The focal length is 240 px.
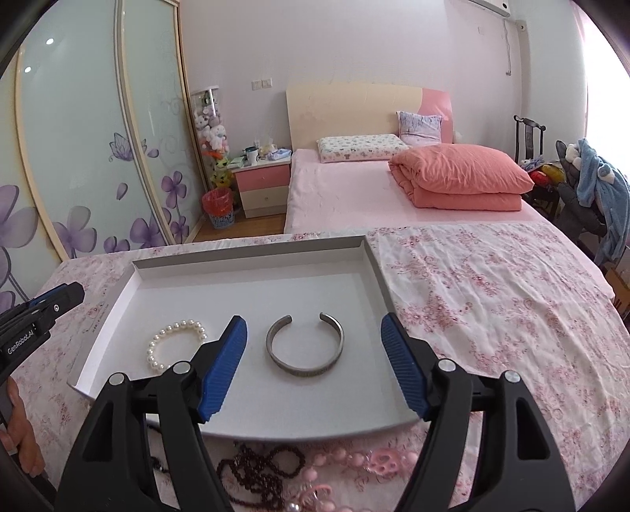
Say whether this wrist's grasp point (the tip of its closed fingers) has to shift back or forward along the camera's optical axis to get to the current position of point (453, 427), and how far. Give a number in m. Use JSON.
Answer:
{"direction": "back", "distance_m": 0.085}

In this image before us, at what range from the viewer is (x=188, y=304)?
0.256m

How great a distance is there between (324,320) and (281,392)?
80 millimetres

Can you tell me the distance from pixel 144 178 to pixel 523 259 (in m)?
1.770

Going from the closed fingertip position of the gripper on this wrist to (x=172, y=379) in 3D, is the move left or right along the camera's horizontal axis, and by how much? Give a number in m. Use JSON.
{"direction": "left", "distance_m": 0.048}

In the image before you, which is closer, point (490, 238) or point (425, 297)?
point (425, 297)

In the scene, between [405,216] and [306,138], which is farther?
[306,138]

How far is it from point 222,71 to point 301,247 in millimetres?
2169

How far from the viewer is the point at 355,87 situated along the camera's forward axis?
5.432 ft

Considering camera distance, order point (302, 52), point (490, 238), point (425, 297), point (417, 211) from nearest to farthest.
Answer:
1. point (425, 297)
2. point (490, 238)
3. point (417, 211)
4. point (302, 52)

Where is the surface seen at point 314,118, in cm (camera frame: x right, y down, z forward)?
(-0.5, -114.8, 180.2)

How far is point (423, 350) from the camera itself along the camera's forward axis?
8.0 centimetres

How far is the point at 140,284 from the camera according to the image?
288mm

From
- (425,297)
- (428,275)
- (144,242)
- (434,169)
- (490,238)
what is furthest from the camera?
(144,242)

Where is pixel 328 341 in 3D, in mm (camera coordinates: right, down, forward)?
(13, 77, 208)

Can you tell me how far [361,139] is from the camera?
5.649ft

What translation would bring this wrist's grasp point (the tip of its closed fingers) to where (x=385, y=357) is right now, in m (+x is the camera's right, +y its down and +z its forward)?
(0.059, 0.050, 0.058)

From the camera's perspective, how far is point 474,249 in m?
0.293

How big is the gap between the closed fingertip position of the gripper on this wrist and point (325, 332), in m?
0.093

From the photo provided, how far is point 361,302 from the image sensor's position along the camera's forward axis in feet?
0.790

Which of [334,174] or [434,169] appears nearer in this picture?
[434,169]

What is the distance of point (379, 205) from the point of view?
1.078 meters

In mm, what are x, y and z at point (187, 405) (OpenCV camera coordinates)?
(-38, 45, 55)

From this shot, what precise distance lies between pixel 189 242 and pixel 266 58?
169.3 centimetres

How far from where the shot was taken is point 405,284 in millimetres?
257

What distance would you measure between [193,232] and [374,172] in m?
1.510

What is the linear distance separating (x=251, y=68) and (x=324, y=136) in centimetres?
91.2
